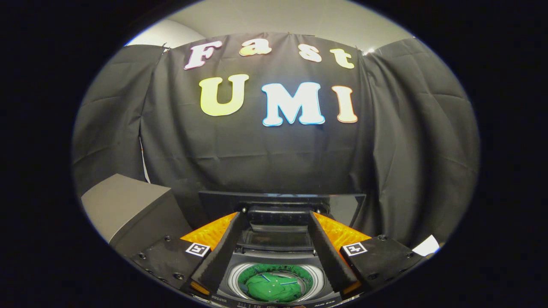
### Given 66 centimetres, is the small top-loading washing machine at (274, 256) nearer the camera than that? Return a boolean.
true

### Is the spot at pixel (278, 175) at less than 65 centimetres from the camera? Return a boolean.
false

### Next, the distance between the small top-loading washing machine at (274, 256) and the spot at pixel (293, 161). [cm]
The distance is about 59.8 centimetres.

